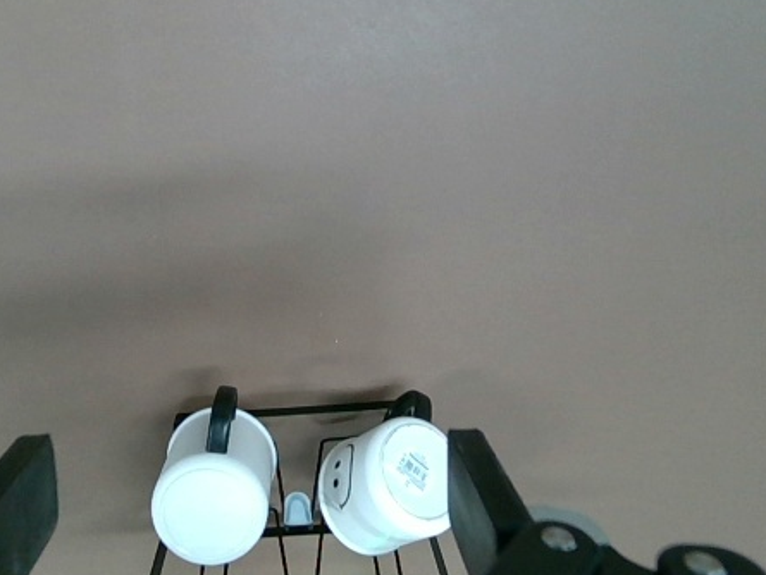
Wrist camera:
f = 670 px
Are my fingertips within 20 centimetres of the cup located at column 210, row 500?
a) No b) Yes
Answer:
a) No
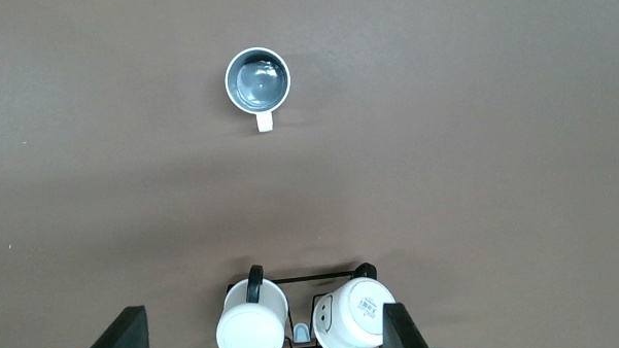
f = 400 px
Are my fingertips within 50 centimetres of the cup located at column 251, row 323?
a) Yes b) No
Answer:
a) Yes
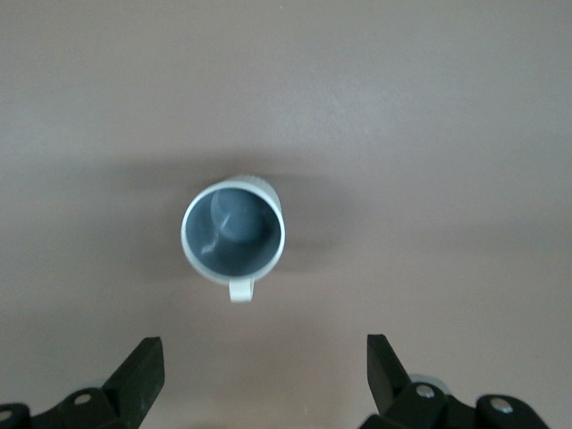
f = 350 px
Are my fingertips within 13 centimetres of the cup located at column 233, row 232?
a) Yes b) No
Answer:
b) No
